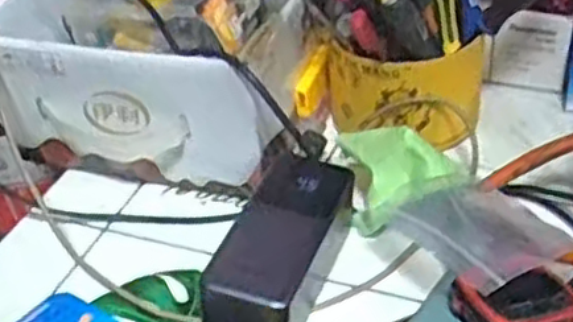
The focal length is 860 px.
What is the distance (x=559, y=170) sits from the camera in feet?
1.95

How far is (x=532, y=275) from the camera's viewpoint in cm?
47.2

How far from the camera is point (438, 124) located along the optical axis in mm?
609

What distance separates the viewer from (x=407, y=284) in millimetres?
530

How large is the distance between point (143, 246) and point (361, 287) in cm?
15.1

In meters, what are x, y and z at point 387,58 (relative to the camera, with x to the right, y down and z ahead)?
(0.067, -0.067, 0.574)

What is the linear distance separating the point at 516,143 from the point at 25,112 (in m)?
0.35

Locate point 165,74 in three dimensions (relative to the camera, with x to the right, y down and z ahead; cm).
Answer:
(-7.5, -5.3, 55.0)

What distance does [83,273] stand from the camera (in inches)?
21.53

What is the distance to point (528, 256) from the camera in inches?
18.68

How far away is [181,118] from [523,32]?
26.6 centimetres

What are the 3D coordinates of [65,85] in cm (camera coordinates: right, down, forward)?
(-14.5, -4.9, 58.2)

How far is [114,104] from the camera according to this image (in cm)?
58.1

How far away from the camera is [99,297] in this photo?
52.5cm

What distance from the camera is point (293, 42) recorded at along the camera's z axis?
60.2 cm
